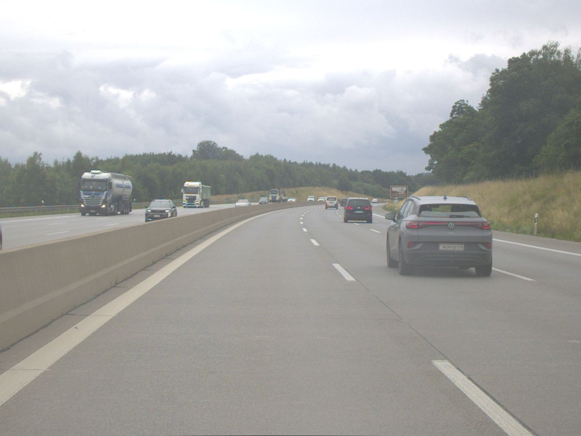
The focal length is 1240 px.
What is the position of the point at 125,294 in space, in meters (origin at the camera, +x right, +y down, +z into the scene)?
(-2.55, 1.16, 19.12)

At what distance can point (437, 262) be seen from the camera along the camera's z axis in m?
22.9

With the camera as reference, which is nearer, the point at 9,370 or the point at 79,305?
the point at 9,370

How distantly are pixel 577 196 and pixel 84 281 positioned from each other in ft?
215

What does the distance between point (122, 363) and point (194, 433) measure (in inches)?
137

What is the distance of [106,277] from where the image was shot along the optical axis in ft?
62.3

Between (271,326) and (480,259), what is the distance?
28.9 feet

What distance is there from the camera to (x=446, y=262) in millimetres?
22893

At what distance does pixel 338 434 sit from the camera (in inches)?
320

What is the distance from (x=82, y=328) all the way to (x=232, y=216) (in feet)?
164

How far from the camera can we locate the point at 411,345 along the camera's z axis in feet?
43.0

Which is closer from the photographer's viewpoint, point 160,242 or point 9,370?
point 9,370

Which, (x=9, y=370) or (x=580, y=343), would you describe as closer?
(x=9, y=370)

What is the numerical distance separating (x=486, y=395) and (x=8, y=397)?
146 inches

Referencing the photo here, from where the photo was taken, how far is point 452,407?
9285 millimetres

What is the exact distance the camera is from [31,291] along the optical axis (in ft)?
44.4

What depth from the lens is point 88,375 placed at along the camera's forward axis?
34.8 ft

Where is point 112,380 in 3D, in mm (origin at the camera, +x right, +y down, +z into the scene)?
(-1464, 1327, 10212)

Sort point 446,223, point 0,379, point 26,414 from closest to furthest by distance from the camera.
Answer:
point 26,414 < point 0,379 < point 446,223

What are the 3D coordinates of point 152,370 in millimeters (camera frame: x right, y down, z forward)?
(-1227, 1339, 11026)

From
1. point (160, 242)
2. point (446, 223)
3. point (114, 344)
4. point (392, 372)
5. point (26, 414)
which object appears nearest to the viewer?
point (26, 414)

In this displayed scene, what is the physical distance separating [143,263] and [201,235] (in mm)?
17448

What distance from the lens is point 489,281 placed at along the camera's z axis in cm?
2386
